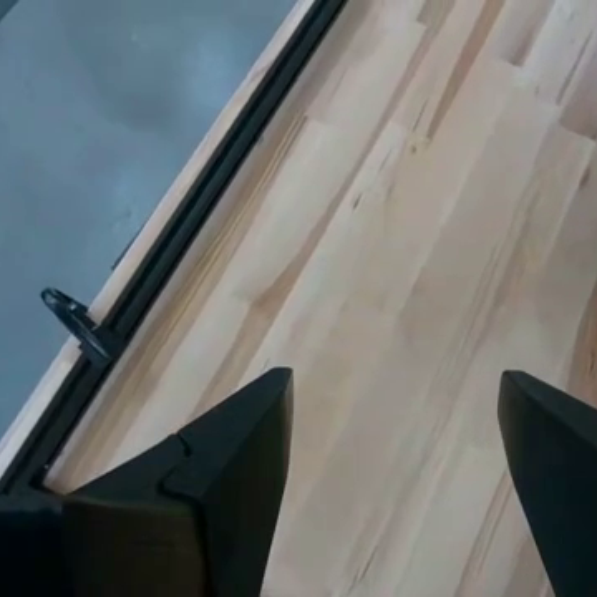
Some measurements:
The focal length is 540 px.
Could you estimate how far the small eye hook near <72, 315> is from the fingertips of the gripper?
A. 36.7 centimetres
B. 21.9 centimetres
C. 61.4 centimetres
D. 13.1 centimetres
A
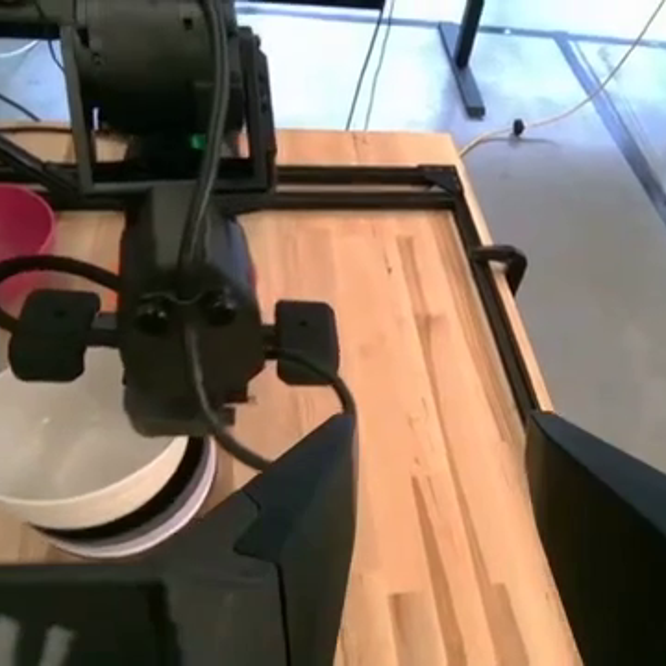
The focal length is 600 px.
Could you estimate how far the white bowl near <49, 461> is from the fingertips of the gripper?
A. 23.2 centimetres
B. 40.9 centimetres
B
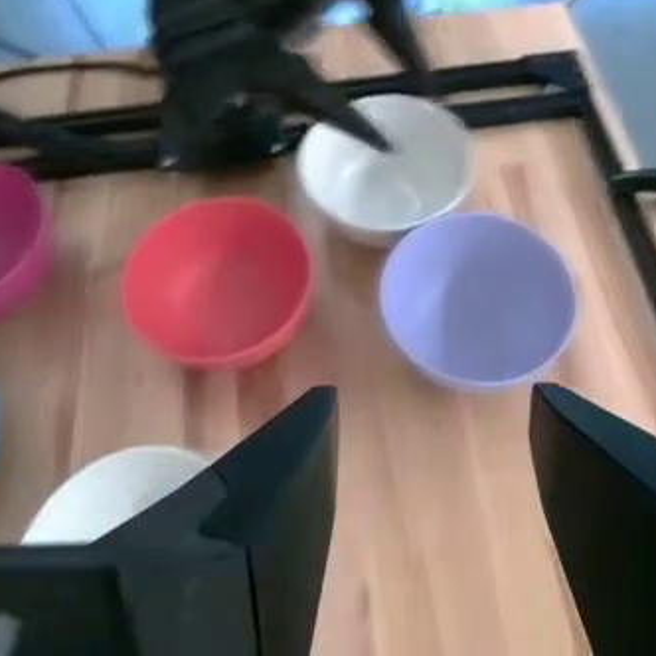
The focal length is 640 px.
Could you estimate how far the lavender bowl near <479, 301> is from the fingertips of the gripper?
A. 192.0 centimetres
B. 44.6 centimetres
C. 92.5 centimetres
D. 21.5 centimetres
B
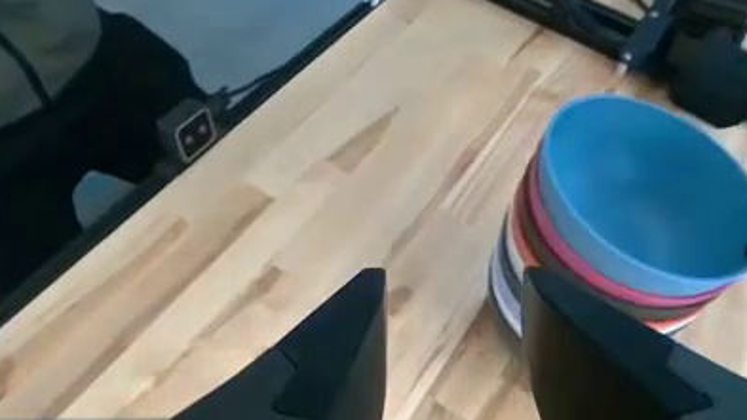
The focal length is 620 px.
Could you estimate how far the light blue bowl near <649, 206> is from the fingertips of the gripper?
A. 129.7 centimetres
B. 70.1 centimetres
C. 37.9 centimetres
C
